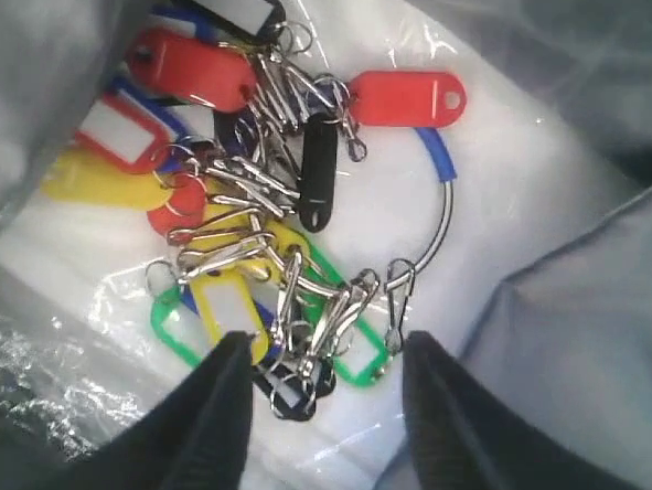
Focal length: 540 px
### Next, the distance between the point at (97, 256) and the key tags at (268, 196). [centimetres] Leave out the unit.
6.9

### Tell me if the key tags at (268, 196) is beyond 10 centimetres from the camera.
Yes.

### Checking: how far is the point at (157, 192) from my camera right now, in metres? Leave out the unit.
0.209

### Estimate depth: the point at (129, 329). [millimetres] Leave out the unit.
213

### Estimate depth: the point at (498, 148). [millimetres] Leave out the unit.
220

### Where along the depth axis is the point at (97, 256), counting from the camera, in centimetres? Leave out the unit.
20.9

